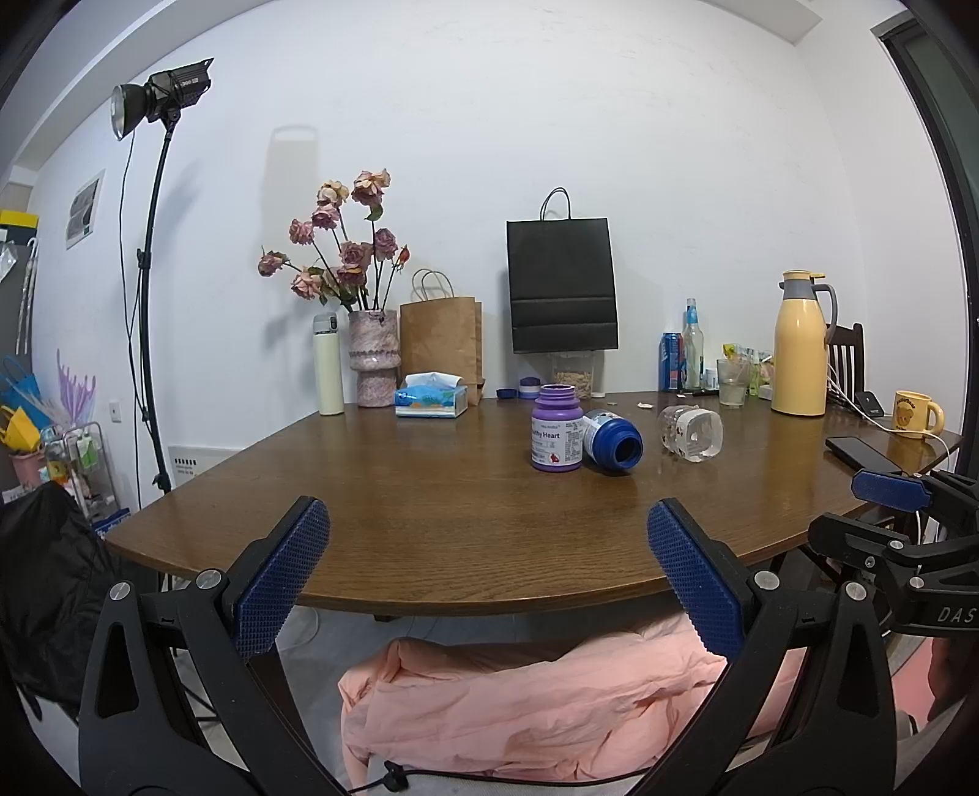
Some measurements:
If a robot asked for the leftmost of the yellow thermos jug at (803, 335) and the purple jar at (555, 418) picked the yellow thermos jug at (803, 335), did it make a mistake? yes
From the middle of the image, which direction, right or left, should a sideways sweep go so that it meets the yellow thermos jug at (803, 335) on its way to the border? right
